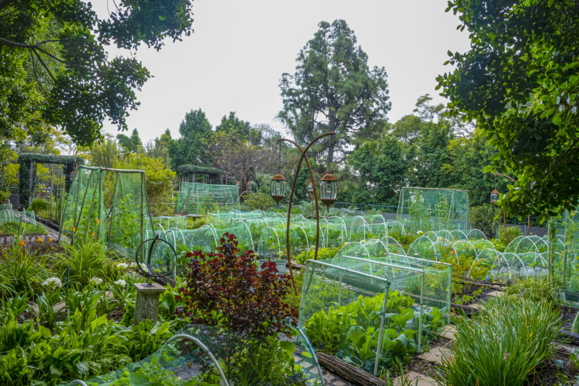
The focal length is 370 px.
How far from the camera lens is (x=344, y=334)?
13.6 feet

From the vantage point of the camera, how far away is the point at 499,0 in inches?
102

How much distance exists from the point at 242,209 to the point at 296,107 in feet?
39.7

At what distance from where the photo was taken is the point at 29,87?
6.86 metres

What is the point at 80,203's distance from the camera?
767cm

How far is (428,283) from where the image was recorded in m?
4.49

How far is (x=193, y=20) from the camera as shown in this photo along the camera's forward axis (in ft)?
16.1

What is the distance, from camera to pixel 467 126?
23422 millimetres

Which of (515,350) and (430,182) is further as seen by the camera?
(430,182)

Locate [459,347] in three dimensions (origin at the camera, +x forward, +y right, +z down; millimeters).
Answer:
(3352, 1532, 1392)

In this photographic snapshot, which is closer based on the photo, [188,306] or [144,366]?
[144,366]

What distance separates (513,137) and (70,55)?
214 inches

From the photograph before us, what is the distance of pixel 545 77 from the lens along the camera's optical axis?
2.61 m

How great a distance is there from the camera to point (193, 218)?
1270 centimetres

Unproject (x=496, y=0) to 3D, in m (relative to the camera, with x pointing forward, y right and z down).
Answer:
(2.61, 1.46, -1.35)

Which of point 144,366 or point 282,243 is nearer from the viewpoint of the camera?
point 144,366

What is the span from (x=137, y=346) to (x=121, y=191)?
5024 millimetres

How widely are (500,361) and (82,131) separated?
5.73m

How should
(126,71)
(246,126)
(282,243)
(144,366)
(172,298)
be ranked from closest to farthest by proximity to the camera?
(144,366), (172,298), (126,71), (282,243), (246,126)

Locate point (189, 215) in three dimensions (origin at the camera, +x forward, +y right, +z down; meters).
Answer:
(12.42, -3.34, 0.76)

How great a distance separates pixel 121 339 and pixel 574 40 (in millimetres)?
4092

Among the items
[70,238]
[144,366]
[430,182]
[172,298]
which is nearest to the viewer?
[144,366]

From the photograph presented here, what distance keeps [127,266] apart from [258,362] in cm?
380
